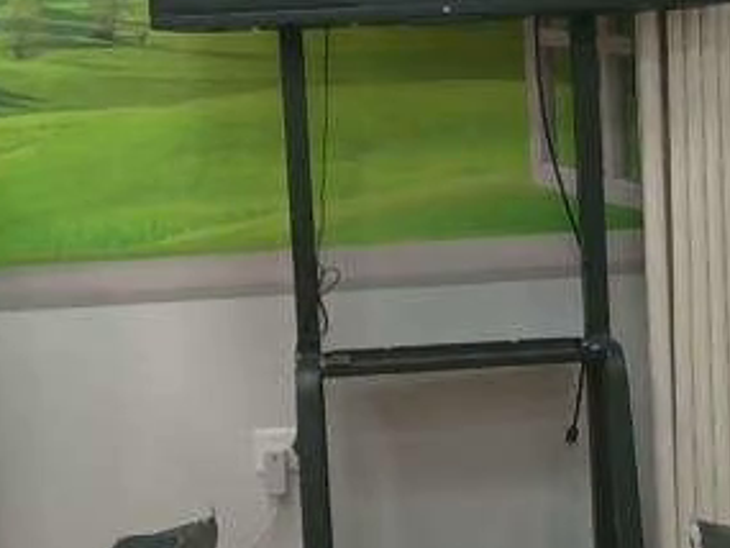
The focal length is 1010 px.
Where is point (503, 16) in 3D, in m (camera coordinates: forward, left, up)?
(1.636, -0.226, 0.418)

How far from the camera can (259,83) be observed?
188.7 cm

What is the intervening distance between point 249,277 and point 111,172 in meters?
0.325

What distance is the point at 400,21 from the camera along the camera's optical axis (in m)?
1.605

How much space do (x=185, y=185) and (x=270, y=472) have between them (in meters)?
0.564

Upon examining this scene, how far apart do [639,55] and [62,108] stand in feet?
3.476

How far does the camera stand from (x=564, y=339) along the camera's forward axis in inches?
71.92

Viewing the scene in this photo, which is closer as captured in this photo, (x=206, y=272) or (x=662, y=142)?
(x=662, y=142)

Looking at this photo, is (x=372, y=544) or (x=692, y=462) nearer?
(x=692, y=462)

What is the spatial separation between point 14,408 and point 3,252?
0.984 feet

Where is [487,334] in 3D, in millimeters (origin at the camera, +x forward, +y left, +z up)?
(1894, -234, -116)

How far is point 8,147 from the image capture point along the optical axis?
1.914 metres

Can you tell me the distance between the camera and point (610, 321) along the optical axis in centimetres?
176.6

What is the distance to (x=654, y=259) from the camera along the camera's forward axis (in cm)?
173.9

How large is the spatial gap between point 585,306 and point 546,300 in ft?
0.383

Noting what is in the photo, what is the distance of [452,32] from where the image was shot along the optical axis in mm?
1865

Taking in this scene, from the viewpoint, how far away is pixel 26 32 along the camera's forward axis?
1902 mm

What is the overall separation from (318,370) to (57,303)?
57.0 centimetres

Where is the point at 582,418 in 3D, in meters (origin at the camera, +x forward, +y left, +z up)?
(1.891, -0.417, -0.278)

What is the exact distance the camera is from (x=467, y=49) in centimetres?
186.6
